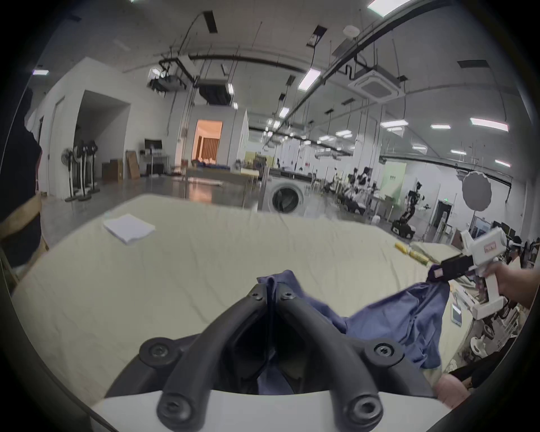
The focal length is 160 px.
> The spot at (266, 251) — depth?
0.60 m.
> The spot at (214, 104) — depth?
5.31 m.
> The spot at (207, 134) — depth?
5.93 m.
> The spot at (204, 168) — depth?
1.60 m.
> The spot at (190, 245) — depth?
0.51 m.
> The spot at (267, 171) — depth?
1.98 m.
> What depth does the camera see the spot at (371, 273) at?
0.55 m.
